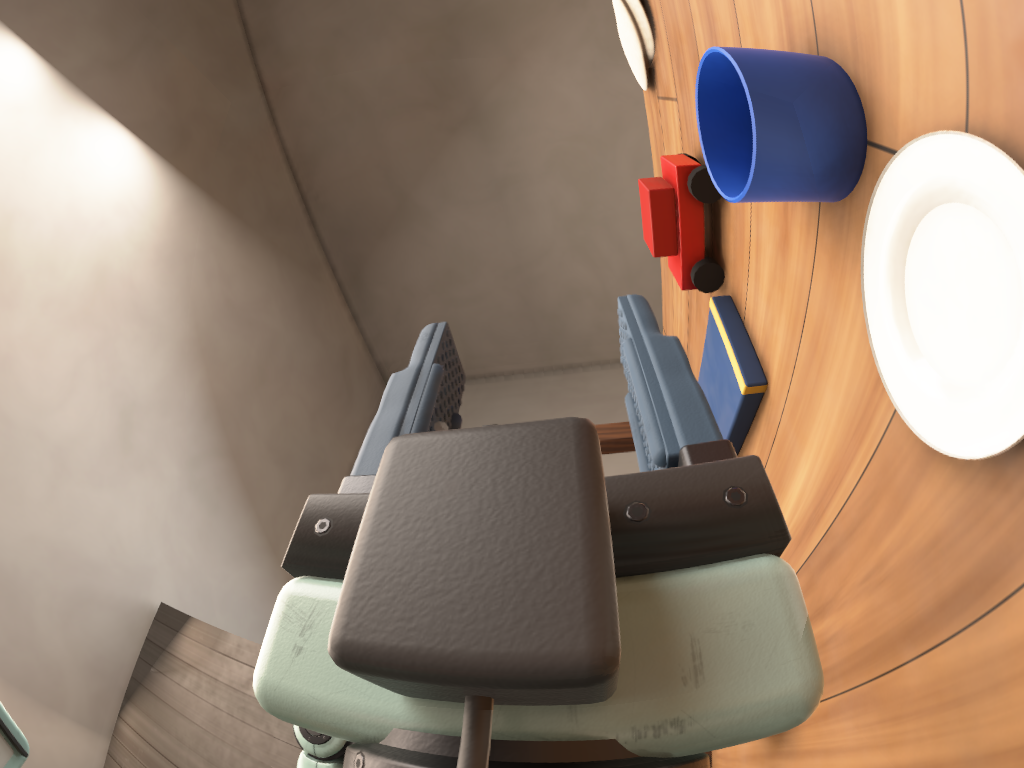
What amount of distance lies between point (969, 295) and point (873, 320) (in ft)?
0.184

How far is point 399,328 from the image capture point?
8.408 ft

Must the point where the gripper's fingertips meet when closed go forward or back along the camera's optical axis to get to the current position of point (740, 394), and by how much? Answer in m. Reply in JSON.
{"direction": "forward", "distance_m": 0.149}

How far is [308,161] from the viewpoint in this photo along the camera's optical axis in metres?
1.877

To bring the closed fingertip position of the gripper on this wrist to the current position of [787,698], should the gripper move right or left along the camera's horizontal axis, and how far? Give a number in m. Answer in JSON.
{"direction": "right", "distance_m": 0.027}

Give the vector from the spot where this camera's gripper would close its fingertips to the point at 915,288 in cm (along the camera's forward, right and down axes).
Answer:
(-5.3, 14.7, -2.0)

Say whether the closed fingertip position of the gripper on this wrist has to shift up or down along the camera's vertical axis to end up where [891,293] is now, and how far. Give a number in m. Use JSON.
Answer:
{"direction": "up", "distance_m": 0.020}

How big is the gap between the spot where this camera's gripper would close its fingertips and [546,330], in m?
2.345

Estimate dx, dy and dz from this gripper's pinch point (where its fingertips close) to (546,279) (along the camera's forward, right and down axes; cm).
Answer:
(209.9, 18.2, -56.4)

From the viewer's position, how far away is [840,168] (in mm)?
125

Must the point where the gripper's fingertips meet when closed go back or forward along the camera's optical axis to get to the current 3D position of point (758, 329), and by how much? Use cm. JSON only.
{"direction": "forward", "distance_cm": 14.2}

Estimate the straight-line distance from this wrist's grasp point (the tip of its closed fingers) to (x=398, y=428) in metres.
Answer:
0.069

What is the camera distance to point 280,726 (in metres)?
0.625

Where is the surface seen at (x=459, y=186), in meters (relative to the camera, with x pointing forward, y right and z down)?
(1.952, -0.268, -1.010)

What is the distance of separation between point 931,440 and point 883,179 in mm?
100

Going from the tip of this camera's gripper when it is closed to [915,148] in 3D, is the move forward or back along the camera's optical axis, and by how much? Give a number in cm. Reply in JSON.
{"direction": "back", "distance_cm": 8.0}

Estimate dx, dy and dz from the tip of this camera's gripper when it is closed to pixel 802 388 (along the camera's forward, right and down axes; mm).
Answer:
(73, 184, 20)

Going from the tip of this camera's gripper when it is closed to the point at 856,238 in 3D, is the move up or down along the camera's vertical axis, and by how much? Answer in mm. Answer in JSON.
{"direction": "up", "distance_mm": 53}

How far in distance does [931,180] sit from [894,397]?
8.7 centimetres

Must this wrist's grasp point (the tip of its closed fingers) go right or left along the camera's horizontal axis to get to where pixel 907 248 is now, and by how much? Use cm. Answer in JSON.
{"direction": "right", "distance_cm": 14.4}
